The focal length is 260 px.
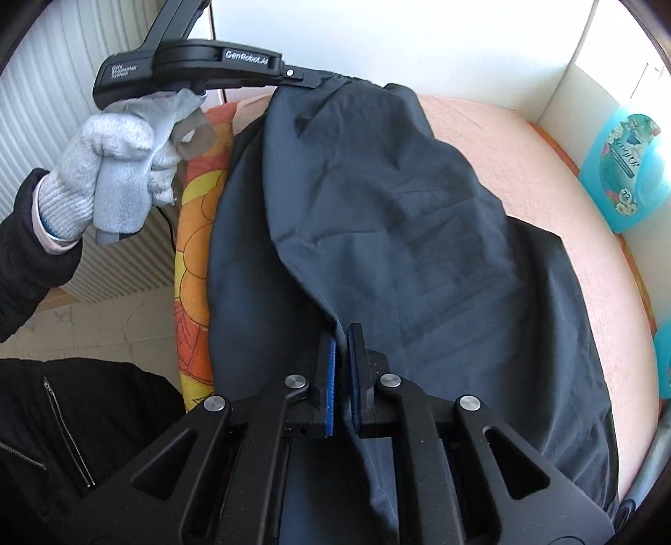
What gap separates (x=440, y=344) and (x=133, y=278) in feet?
3.38

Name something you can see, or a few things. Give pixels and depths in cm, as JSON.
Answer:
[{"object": "pink-covered bench", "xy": [524, 138], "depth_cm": 26.4}]

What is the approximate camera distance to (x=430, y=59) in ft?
0.79

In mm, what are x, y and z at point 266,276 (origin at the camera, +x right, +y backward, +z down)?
(-35, -126, 6)

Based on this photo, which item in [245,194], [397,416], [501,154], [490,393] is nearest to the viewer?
[397,416]

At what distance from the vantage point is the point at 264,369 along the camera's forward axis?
0.351 ft

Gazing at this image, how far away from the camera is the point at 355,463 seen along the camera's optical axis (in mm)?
86

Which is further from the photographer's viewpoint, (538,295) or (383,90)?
(383,90)

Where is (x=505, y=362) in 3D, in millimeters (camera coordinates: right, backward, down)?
(97, -118, 56)

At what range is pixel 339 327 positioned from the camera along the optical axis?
0.345 feet

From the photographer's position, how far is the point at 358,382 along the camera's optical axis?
0.08 meters

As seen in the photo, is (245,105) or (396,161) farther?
(245,105)

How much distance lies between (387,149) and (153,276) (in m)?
0.95

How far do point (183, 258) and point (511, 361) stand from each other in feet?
0.68

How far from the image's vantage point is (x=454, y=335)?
12.1 cm

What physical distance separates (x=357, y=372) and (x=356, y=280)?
0.178 feet

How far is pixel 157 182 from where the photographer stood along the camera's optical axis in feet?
0.43

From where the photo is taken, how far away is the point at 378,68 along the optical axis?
250 millimetres
